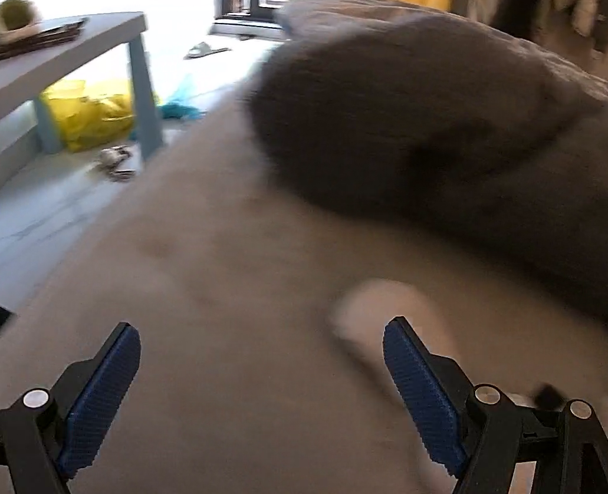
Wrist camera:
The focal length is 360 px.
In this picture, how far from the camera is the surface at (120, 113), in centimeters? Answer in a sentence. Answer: The distance from the camera to the surface at (120, 113) is 99.7 cm.
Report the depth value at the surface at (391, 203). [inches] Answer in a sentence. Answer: Looking through the camera, the surface at (391, 203) is about 9.0 in away.
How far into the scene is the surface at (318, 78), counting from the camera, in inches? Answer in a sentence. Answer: Measured from the camera, the surface at (318, 78) is 7.2 in away.
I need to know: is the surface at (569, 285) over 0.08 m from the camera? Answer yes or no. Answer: yes
